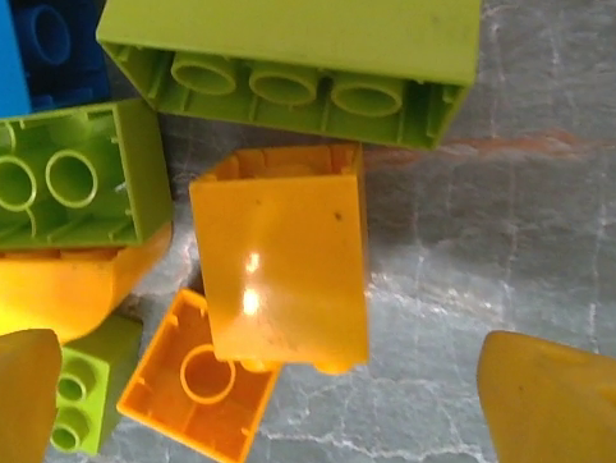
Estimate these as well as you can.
What's the depth of the orange brick near (284, 255) in this frame? (Unit: inches) Round it.
The orange brick near (284, 255) sits about 4 inches away.
